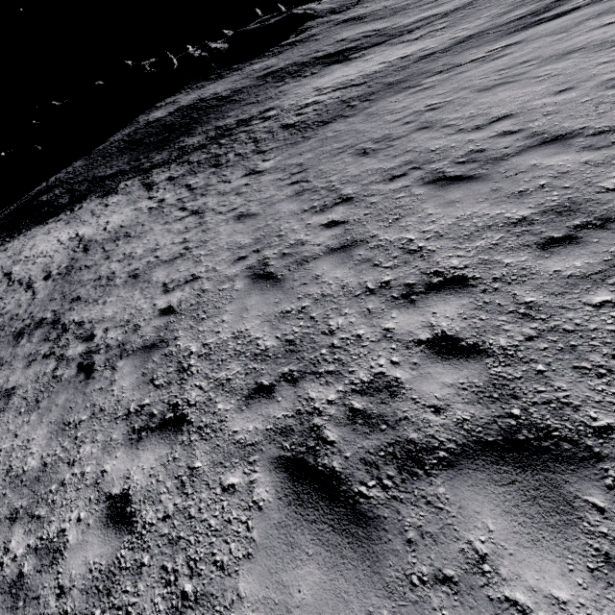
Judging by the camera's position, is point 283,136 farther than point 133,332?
Yes

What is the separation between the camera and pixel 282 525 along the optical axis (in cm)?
270

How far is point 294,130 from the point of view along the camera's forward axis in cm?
1616

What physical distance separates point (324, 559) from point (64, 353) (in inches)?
306

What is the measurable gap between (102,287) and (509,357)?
36.7 ft

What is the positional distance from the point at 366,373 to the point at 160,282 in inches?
267

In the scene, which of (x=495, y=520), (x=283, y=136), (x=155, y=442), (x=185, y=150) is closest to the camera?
(x=495, y=520)

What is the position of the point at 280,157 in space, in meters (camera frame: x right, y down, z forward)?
(-1.21, -6.66, 13.62)

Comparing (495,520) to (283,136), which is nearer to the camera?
(495,520)

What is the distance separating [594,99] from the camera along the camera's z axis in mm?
6047

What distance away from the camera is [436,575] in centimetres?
208

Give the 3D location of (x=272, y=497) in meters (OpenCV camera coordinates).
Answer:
(-0.33, 1.79, 2.91)

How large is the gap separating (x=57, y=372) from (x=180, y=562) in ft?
19.5

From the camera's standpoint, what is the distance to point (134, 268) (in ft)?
33.3

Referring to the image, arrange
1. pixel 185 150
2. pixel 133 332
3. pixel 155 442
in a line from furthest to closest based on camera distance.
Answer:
pixel 185 150, pixel 133 332, pixel 155 442

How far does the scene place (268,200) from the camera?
974cm

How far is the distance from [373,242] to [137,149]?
118 feet

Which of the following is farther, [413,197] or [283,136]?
[283,136]

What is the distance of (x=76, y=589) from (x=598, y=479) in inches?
183

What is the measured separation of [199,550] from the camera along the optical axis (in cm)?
282

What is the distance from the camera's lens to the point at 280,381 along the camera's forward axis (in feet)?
12.9

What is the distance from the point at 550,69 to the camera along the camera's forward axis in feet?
27.1

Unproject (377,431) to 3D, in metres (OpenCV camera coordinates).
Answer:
(0.67, 1.20, 2.96)
